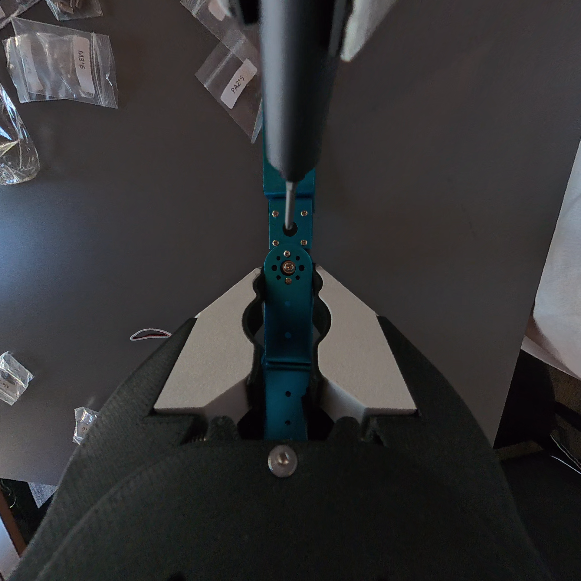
### what is distance of the counter at [424, 188] to the camera
[A] 17.0 cm
[B] 31.1 cm
A

### Is the teal bracket at [289, 314] nearer to the camera than the screwdriver at [293, 103], or the other way round?
[A] the teal bracket
[B] the screwdriver
B

### Could you work out the distance between the spot at pixel [569, 266] and the teal bracket at [289, 314]?
[A] 9.7 cm
[B] 5.1 cm
[C] 18.4 cm
[D] 34.9 cm
C

